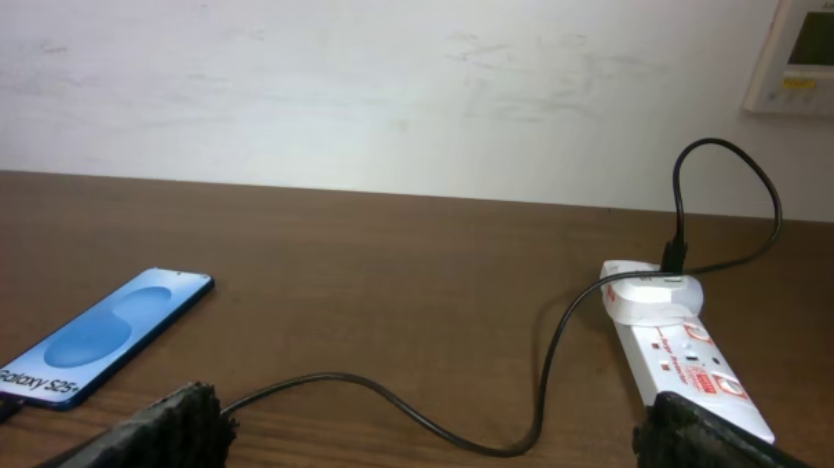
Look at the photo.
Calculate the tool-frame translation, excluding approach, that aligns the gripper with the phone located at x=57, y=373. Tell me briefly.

The gripper should go 10.5 inches left and 5.5 inches down.

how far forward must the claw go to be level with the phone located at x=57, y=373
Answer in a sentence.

Only counting the approach direction, the phone located at x=57, y=373 is forward of the fingertip plane by 6.7 inches.

